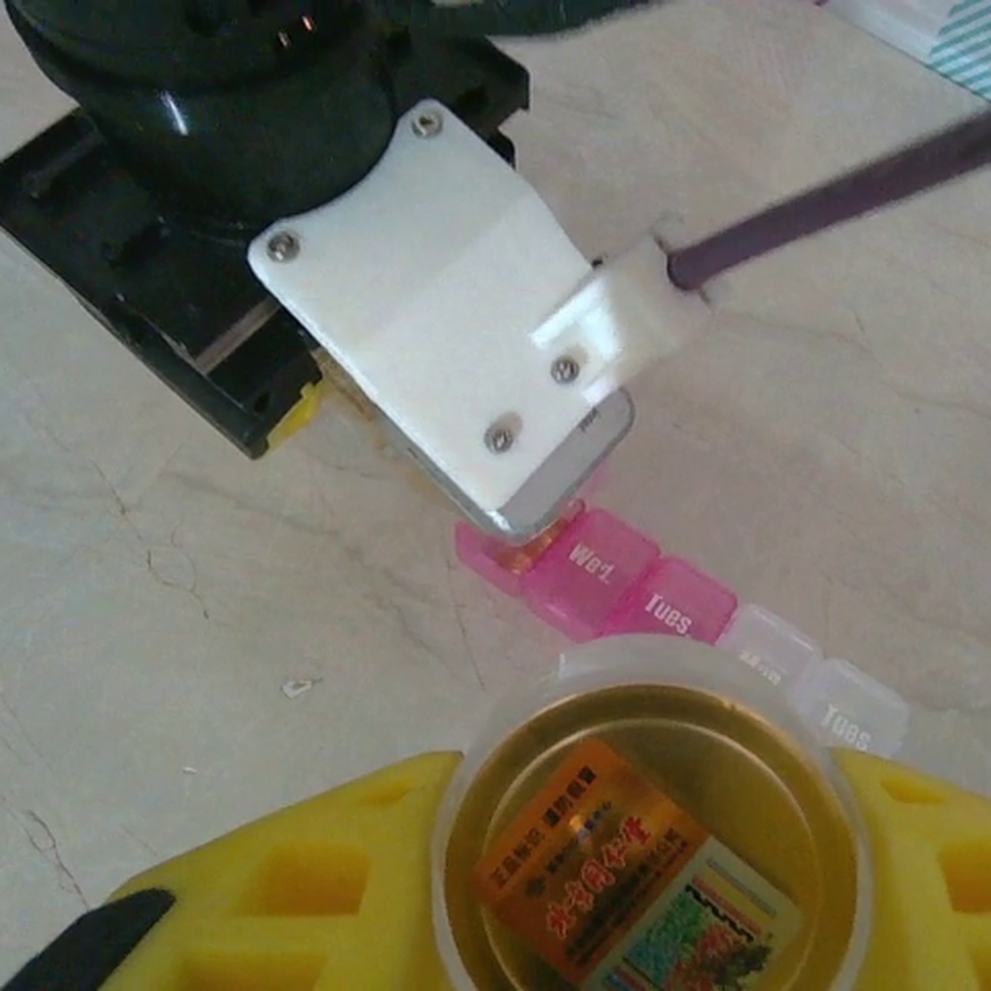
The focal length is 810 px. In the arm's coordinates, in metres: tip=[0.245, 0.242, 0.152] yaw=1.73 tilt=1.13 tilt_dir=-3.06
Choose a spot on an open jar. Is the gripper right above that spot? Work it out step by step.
Open jar: pixel (651, 837)
Spot straight below the gripper: (595, 804)
Error right in the picture ≈ 0.001 m
Error up in the picture ≈ -0.010 m
Picture right, in the arm's axes = (cos(yaw), sin(yaw)) = (cos(1.73), sin(1.73)) = (-0.159, 0.987)
Picture up, in the arm's axes = (-sin(yaw), cos(yaw)) = (-0.987, -0.159)
Move = error right × picture right + error up × picture up = 0.001 × (-0.159, 0.987) + (-0.010) × (-0.987, -0.159) = (0.010, 0.003) m
Target = tip + move = (0.245, 0.242) + (0.010, 0.003) = (0.255, 0.245) m
Distance to move = √(0.010² + 0.003²) = 0.010 m
Lined up (within 0.02 m)? 0.010 < 0.02, so yes
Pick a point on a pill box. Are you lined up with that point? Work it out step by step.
Pill box: pixel (624, 581)
Spot straight below the gripper: (595, 804)
Error right in the picture ≈ 0.029 m
Error up in the picture ≈ 0.104 m
Picture right, in the arm's axes = (cos(yaw), sin(yaw)) = (cos(1.73), sin(1.73)) = (-0.159, 0.987)
Picture up, in the arm's axes = (-sin(yaw), cos(yaw)) = (-0.987, -0.159)
Move = error right × picture right + error up × picture up = 0.029 × (-0.159, 0.987) + 0.104 × (-0.987, -0.159) = (-0.107, 0.012) m
Target = tip + move = (0.245, 0.242) + (-0.107, 0.012) = (0.138, 0.254) m
Distance to move = √((-0.107)² + 0.012²) = 0.108 m
Lined up (within 0.02 m)? 0.108 ≥ 0.02, so no
